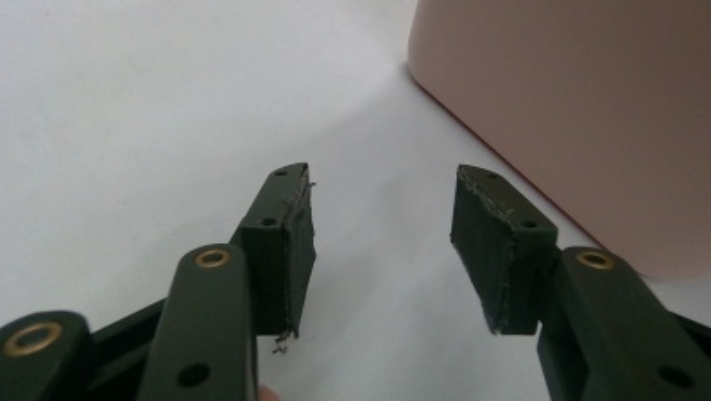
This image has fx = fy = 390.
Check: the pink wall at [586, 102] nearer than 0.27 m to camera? Yes
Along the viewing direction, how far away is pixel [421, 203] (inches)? The depth of pixel [421, 203] is 5.8 in.
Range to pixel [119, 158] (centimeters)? Pixel [119, 158] appears at a camera distance of 14.3 cm.
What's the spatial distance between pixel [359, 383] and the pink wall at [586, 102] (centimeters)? The straight-line distance between pixel [359, 383] and the pink wall at [586, 102] is 11.0 cm.
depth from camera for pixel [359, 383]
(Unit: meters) The z-distance from the camera to pixel [359, 383] is 0.111 m.
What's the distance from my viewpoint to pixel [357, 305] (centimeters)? The camera is separated from pixel [357, 305] by 12.4 cm.
